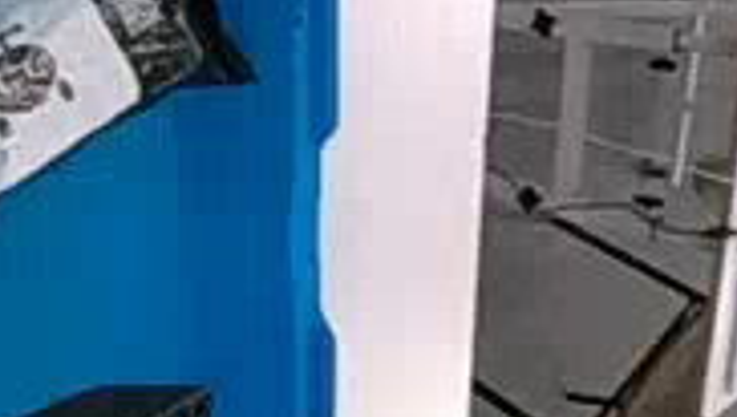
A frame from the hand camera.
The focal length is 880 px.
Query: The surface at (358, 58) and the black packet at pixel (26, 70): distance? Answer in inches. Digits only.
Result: 7.5
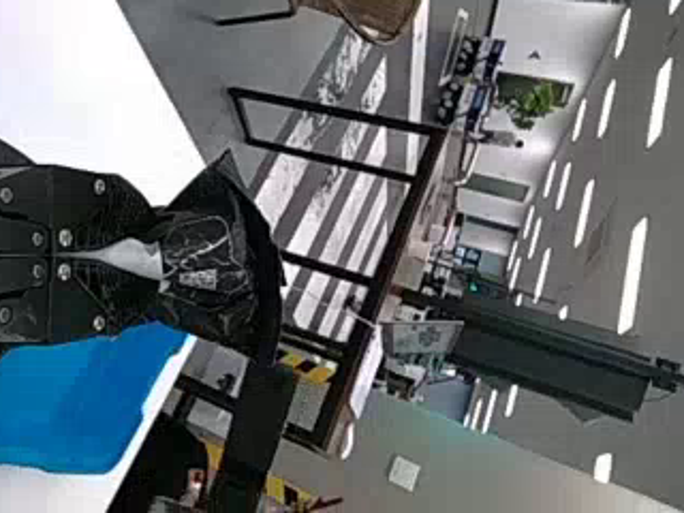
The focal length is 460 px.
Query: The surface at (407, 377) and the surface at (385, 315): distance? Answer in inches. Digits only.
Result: 303.1
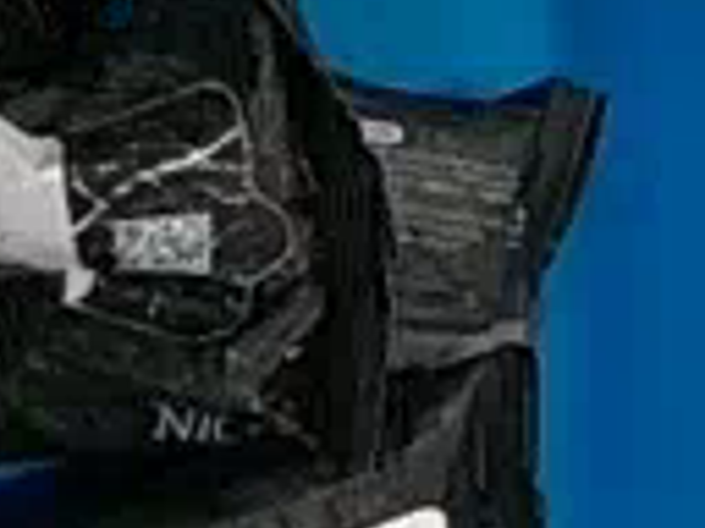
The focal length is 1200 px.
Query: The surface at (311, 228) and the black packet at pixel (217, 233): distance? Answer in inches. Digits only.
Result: 0.6
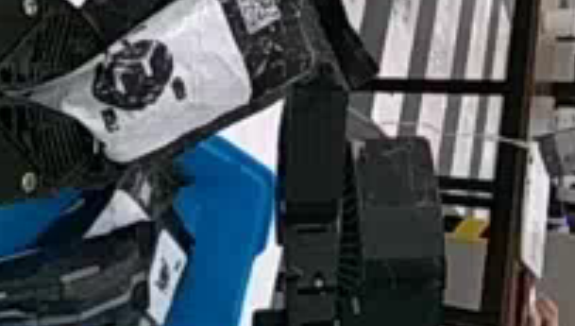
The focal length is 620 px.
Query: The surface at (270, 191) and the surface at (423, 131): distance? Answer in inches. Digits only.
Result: 132.8
